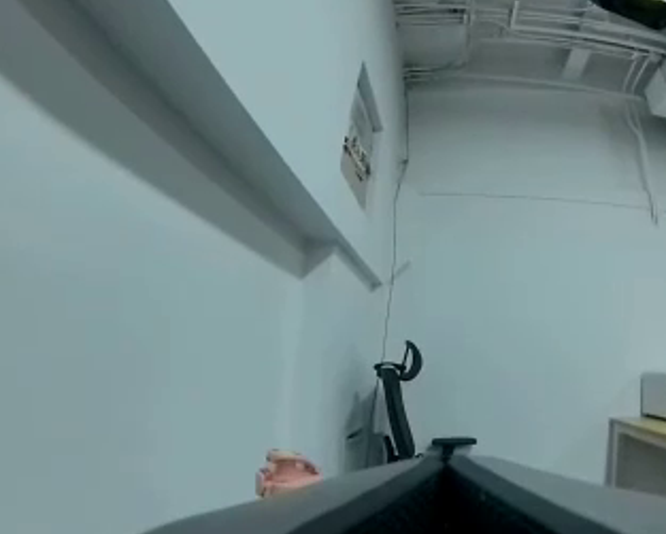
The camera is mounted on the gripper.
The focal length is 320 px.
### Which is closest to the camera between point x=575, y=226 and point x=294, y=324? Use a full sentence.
Of point x=575, y=226 and point x=294, y=324, nearest the camera position is point x=294, y=324.

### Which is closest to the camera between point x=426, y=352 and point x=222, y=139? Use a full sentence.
Of point x=426, y=352 and point x=222, y=139, nearest the camera position is point x=222, y=139.

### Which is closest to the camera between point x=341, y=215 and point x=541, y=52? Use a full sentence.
Of point x=341, y=215 and point x=541, y=52, nearest the camera position is point x=341, y=215.

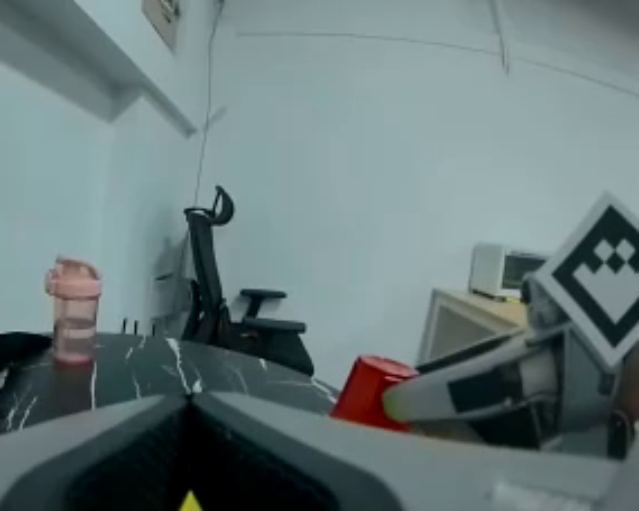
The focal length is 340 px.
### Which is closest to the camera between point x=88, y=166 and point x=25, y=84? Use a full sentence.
Of point x=88, y=166 and point x=25, y=84, nearest the camera position is point x=25, y=84.

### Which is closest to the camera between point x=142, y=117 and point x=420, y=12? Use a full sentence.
Of point x=142, y=117 and point x=420, y=12, nearest the camera position is point x=142, y=117.

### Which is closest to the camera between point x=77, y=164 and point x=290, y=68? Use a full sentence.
Of point x=77, y=164 and point x=290, y=68, nearest the camera position is point x=77, y=164.

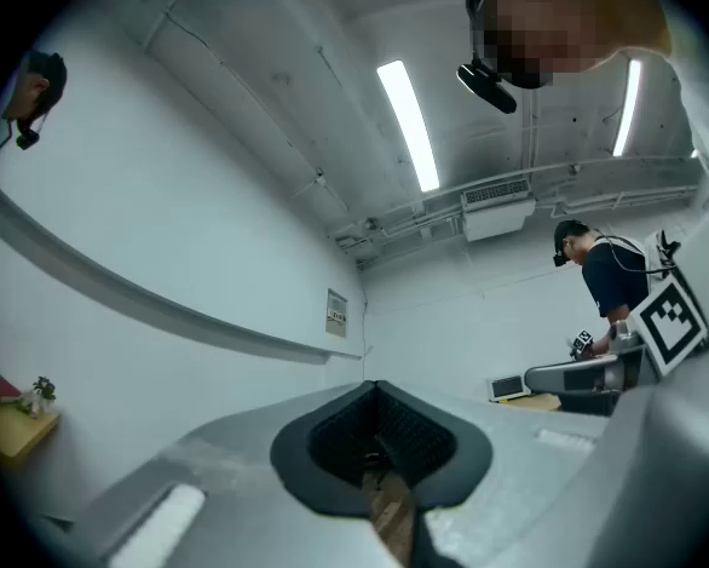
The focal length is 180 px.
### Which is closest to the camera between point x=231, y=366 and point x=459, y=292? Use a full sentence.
Of point x=231, y=366 and point x=459, y=292, nearest the camera position is point x=231, y=366.

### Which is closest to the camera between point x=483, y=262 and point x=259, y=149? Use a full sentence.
Of point x=483, y=262 and point x=259, y=149, nearest the camera position is point x=259, y=149.

